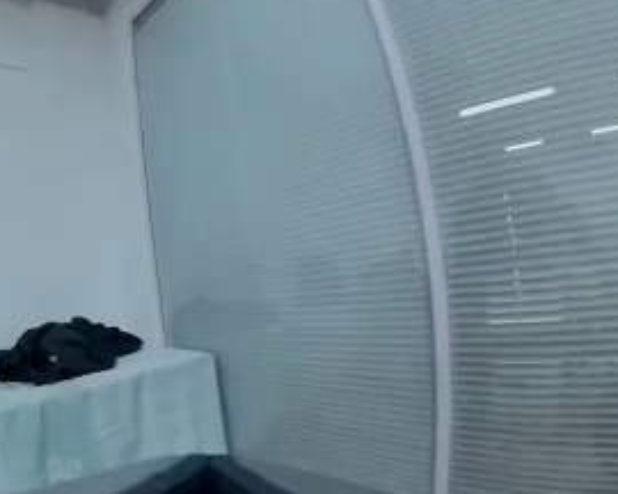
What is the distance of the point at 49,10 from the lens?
4.481 ft

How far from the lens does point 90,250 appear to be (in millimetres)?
1374

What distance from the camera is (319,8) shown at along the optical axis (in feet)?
3.178

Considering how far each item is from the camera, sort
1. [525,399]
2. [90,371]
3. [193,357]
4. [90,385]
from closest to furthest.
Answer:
1. [525,399]
2. [90,385]
3. [90,371]
4. [193,357]

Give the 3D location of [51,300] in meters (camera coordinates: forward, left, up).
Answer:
(1.184, 1.077, -0.219)

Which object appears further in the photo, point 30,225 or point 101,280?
point 101,280

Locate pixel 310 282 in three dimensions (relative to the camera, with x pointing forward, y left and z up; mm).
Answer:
(1011, -5, -102)

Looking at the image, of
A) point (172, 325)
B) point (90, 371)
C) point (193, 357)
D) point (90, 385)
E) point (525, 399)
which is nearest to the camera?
point (525, 399)

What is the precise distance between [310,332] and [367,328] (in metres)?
0.178

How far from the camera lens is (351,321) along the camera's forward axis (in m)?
0.943

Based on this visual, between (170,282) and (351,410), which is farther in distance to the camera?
(170,282)

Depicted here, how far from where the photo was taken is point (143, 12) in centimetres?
143.3

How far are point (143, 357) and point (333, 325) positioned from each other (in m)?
0.727

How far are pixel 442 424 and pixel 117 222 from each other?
1553mm

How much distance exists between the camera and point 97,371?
92.2 cm

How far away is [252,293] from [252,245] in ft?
0.520

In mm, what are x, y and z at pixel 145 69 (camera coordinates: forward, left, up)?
(1433, 728, 867)

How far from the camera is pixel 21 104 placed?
1.201 metres

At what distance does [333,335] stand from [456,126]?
61.2 centimetres

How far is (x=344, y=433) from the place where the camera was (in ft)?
3.086

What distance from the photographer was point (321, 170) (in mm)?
991

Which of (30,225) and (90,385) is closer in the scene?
(90,385)

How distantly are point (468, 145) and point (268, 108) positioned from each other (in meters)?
0.602
